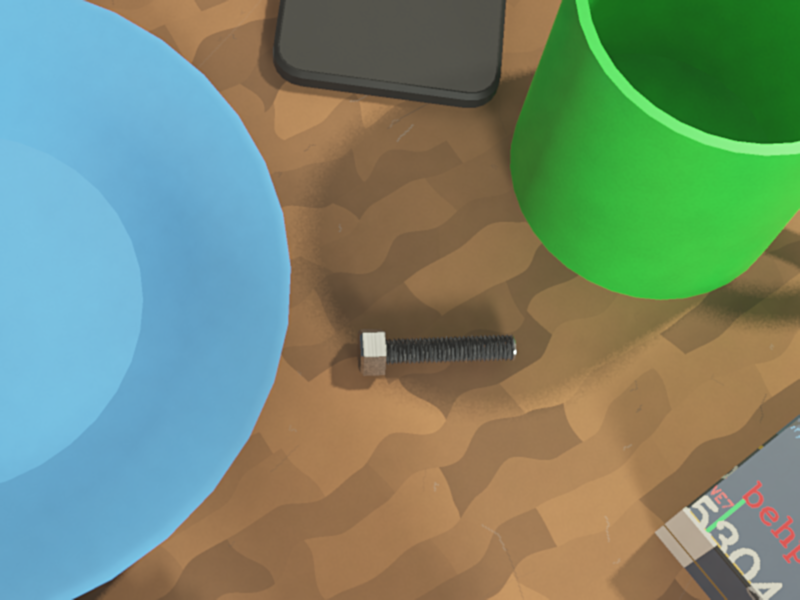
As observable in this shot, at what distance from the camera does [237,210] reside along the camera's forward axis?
40.0 cm

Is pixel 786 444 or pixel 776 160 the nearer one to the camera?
pixel 776 160

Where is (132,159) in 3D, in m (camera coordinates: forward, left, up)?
(0.414, 0.080, 0.042)

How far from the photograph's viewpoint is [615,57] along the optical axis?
453mm

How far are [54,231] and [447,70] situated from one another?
0.434 feet

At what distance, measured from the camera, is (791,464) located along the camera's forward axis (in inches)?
14.89

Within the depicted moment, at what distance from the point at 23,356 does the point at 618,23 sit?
0.21m

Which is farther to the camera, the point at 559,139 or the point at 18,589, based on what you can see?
the point at 559,139

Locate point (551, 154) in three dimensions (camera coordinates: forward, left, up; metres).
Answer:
(0.394, -0.043, 0.041)

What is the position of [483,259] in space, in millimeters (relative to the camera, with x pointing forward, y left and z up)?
(424, -26, 12)

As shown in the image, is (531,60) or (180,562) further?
(531,60)

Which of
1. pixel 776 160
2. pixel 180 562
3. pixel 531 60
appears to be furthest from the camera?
pixel 531 60

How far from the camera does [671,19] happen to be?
43.5 cm

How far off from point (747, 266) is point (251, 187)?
154mm

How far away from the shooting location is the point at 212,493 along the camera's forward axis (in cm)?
38.8

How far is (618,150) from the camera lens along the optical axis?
361 millimetres

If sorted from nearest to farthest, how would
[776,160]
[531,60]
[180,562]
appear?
[776,160]
[180,562]
[531,60]

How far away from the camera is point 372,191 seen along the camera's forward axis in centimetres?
42.9

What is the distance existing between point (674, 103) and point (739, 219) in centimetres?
8.5

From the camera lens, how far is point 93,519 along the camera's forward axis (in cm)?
36.6

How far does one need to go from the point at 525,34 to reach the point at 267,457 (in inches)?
6.59

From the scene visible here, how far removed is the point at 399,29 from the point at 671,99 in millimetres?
91

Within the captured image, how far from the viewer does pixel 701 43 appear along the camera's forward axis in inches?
17.42
